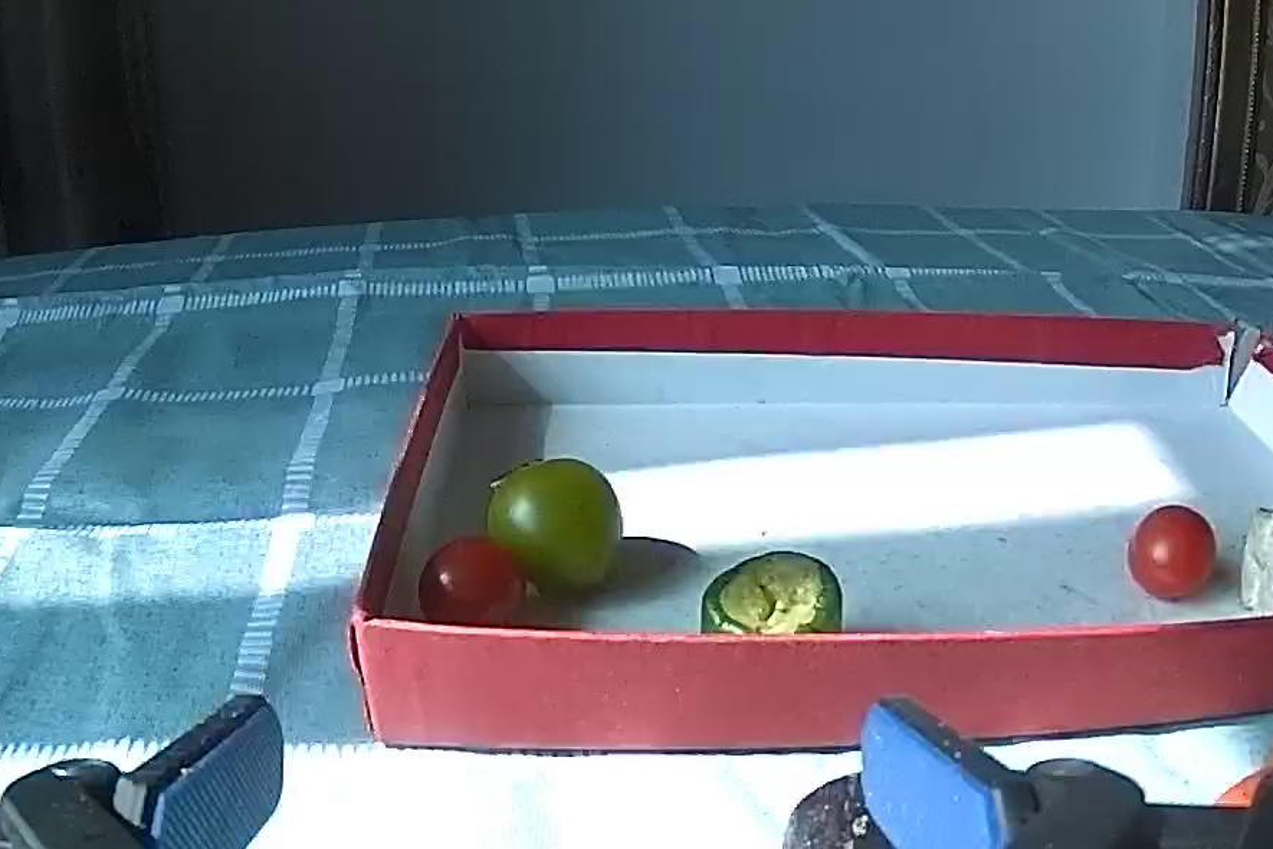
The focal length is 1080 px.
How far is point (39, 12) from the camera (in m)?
1.004
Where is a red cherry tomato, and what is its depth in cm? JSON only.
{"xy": [472, 580], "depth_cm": 25.1}
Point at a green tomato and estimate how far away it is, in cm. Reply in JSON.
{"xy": [551, 515], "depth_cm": 26.8}
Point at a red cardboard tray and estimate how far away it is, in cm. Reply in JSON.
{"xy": [975, 469], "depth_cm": 34.1}
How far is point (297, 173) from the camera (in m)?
1.248
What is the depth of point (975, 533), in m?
0.305
